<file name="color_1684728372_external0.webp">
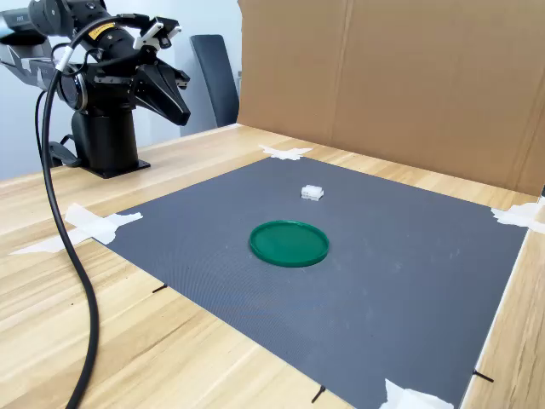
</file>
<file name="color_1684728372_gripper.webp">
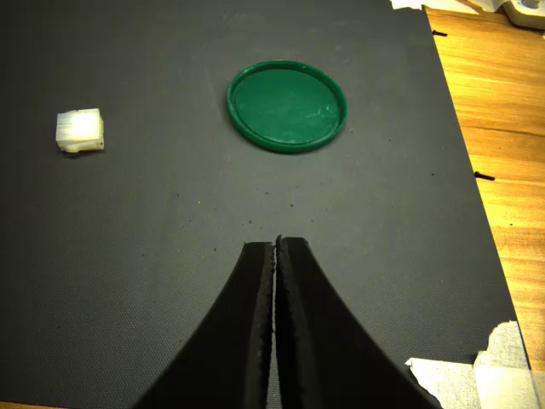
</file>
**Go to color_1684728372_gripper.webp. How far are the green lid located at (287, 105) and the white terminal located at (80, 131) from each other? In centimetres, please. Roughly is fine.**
About 16 cm

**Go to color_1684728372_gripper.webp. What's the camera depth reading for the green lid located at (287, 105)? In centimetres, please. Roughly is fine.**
About 42 cm

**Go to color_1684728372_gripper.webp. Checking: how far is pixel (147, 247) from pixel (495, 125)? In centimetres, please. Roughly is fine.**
About 31 cm

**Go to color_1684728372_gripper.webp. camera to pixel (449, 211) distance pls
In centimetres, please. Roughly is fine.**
About 38 cm

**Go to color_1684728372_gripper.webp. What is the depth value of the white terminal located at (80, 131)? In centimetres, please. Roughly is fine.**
About 36 cm

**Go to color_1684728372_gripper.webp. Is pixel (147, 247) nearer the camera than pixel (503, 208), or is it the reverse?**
Pixel (147, 247)

